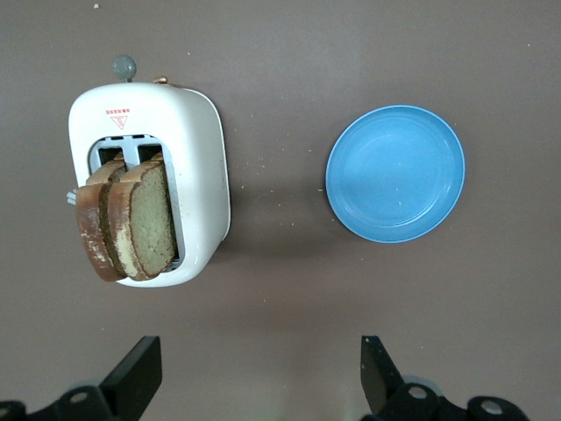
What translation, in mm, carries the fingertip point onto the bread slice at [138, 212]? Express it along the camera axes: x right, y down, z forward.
(-119, -64, 139)
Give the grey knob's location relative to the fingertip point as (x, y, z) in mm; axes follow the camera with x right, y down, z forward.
(-148, -212, 171)
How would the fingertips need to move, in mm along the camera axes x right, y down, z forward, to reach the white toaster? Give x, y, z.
(-136, -156, 169)
